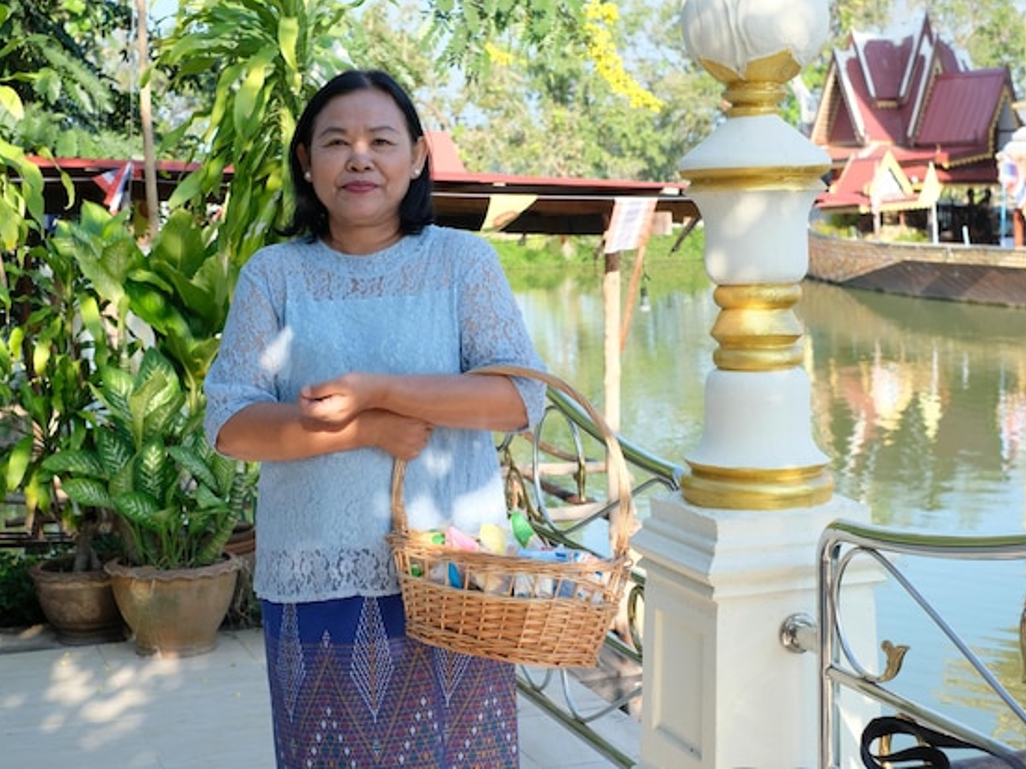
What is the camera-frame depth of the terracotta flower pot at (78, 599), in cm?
488.7
